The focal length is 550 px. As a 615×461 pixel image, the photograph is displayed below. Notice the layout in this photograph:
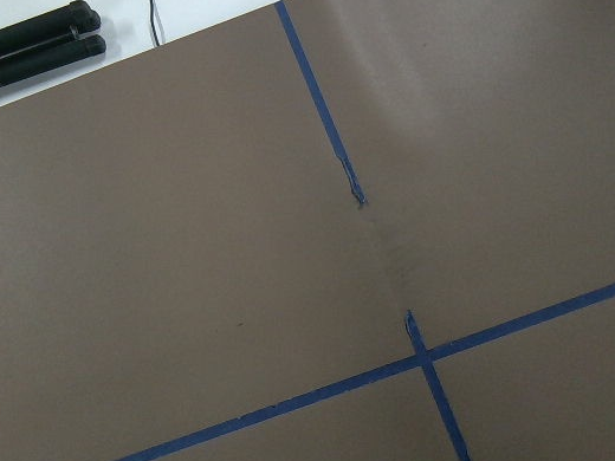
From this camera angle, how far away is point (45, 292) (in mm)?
533

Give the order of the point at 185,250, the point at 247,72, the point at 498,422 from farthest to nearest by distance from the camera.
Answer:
1. the point at 247,72
2. the point at 185,250
3. the point at 498,422

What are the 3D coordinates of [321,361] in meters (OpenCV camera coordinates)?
(0.012, 0.115, 0.488)

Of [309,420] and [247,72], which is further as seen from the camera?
[247,72]

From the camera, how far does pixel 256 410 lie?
0.482 metres

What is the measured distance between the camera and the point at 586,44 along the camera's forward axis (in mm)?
543

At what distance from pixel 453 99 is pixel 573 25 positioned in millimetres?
142

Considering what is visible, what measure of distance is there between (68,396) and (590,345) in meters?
0.460

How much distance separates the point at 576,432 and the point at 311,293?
241 millimetres

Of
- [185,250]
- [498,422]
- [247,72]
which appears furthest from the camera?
[247,72]

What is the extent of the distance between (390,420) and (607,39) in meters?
0.416

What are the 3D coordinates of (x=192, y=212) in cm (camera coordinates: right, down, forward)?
(-11.4, -1.8, 54.0)

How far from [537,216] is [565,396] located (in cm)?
15.3

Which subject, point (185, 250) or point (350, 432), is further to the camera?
point (185, 250)

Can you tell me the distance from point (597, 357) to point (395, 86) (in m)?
0.304

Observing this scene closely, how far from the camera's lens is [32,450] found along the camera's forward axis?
493 mm

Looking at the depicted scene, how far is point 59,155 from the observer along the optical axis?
0.574 m

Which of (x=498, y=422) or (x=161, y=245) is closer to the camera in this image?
(x=498, y=422)

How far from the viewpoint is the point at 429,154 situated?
52.9 cm

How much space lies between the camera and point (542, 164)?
51.4 cm

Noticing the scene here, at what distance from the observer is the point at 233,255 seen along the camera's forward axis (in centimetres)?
52.3

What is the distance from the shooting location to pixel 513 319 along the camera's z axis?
481mm

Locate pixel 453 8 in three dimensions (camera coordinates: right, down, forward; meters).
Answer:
(0.151, -0.229, 0.570)
